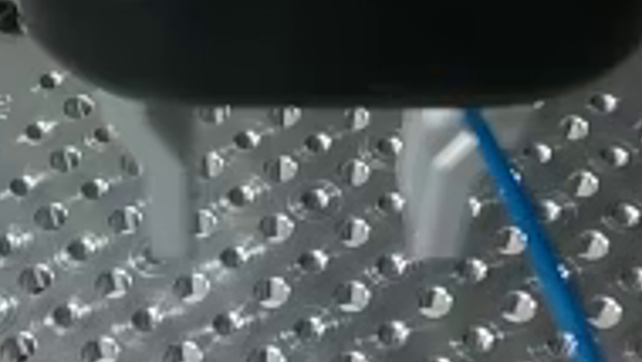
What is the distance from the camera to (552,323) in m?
0.255

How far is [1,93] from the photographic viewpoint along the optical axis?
29.5 centimetres

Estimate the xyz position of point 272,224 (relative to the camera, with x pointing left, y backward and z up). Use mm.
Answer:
(13, -270, -12)

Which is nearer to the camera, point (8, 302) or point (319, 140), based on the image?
point (8, 302)

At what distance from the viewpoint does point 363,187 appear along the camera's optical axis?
0.278 meters

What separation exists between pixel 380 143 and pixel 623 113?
69 millimetres

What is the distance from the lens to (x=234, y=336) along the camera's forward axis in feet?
0.812

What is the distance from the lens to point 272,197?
275 millimetres

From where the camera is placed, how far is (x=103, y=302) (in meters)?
0.252

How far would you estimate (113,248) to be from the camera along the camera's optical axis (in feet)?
0.860

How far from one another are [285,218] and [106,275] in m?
0.049

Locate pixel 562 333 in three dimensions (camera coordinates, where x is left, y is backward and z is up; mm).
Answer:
(-57, -252, -36)

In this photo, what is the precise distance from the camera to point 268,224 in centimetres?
27.0

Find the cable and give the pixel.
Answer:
(562, 299)

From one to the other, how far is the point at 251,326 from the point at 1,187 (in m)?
0.081

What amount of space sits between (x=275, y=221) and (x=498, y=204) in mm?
59

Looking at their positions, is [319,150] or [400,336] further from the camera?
[319,150]
